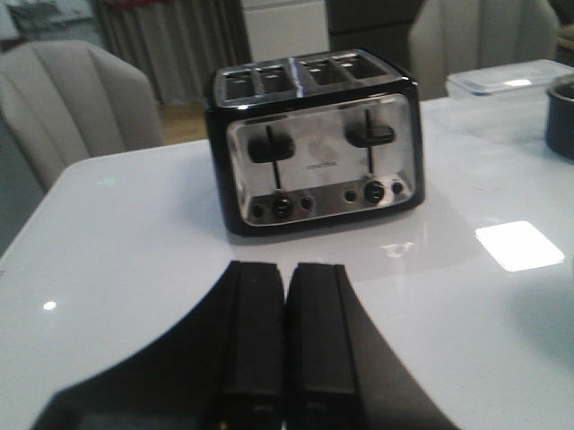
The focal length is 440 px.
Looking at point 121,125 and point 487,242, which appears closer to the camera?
point 487,242

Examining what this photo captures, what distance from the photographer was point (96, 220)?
26.21 inches

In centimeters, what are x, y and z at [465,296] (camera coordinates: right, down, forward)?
(17.2, 9.9, 43.0)

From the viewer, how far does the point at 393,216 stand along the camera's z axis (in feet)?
1.886

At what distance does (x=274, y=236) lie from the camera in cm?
56.6

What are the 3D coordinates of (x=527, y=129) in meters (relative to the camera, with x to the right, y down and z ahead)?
(0.412, -0.113, 0.760)

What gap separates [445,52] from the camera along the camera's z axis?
5.376ft

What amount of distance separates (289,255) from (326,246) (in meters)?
0.046

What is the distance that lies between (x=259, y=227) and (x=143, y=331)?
176mm

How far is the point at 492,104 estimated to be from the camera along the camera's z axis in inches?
30.23

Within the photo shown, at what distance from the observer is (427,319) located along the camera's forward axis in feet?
1.347

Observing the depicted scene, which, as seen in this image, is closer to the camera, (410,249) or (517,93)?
(410,249)

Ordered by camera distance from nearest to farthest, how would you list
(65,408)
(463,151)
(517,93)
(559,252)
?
(65,408) → (559,252) → (463,151) → (517,93)

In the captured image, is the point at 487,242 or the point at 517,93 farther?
the point at 517,93

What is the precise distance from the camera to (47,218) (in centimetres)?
69.4

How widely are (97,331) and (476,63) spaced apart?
162.8 centimetres

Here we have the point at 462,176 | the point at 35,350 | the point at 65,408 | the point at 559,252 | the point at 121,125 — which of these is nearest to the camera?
the point at 65,408

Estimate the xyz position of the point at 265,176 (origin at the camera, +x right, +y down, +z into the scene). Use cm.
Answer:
(-2.7, -2.3, 52.0)

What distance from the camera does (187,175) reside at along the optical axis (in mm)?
773

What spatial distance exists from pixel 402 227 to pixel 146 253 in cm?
32.8

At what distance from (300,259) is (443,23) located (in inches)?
55.23

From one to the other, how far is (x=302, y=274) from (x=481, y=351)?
12.87 inches

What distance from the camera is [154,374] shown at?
0.070m
